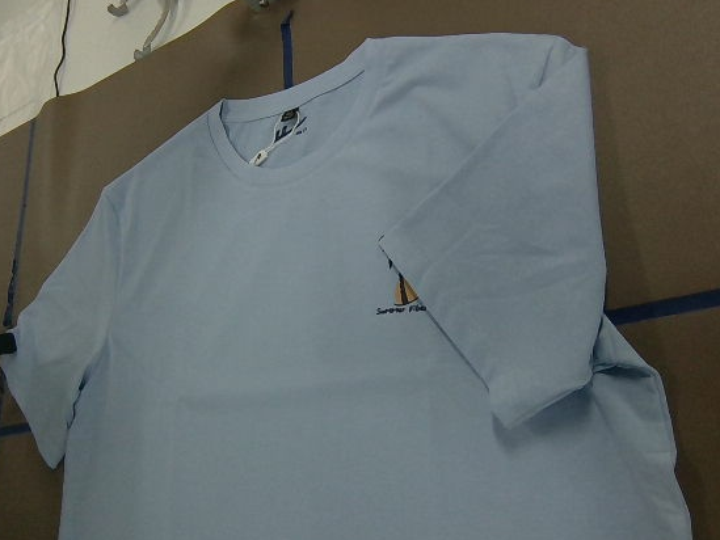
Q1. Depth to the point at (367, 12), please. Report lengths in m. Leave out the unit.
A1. 0.543

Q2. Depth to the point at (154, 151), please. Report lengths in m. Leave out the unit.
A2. 0.636

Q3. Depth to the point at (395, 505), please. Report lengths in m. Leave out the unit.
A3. 0.403

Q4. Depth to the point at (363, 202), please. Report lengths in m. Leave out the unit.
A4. 0.486

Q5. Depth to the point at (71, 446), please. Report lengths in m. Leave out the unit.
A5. 0.570

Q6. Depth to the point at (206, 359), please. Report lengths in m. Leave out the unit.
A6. 0.519

